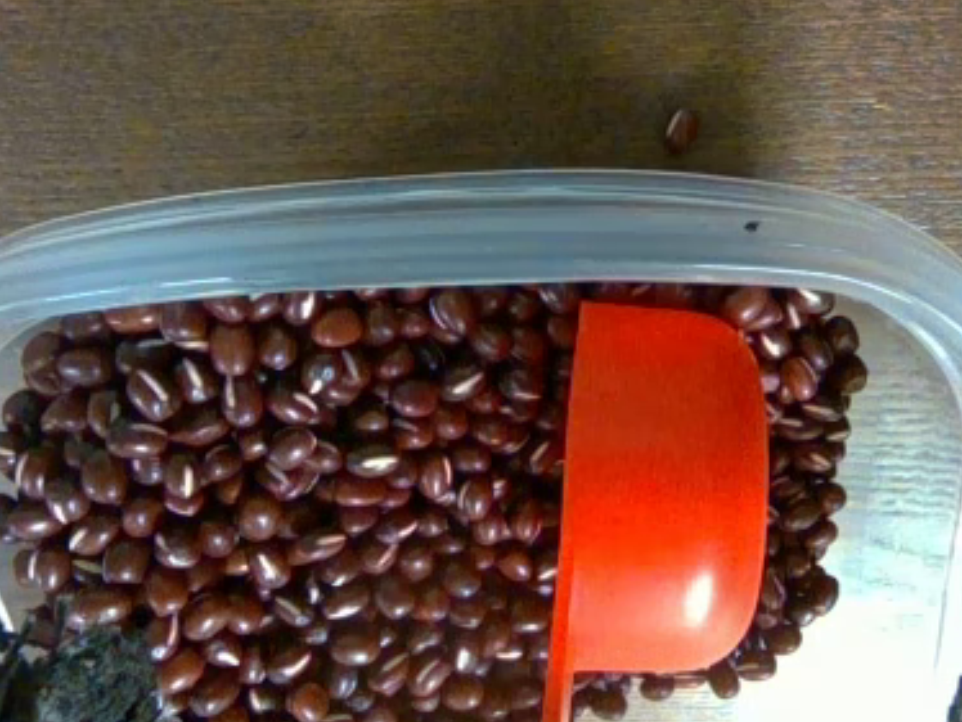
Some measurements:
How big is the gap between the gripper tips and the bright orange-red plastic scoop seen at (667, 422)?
roughly 0.037 m
